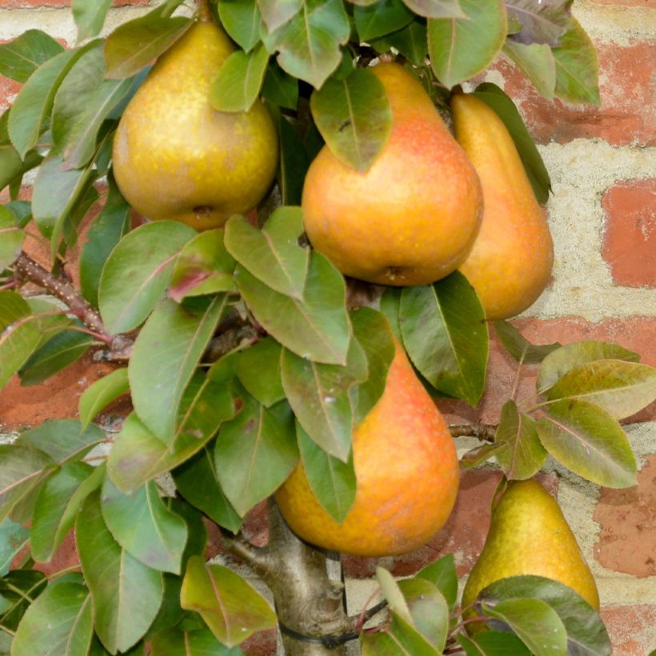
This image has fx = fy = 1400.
Query: How long do you think the yellow pear at (x=506, y=215) is?
Result: 11.3 centimetres
Query: Jaw opening for the branch at (x=73, y=305)?
Result: 1.0 centimetres
Query: Set the gripper width for the twig at (x=474, y=431): how wide is it?
Result: 0.7 centimetres
Query: distance camera the green leaf at (x=170, y=368)
Result: 64.1 centimetres
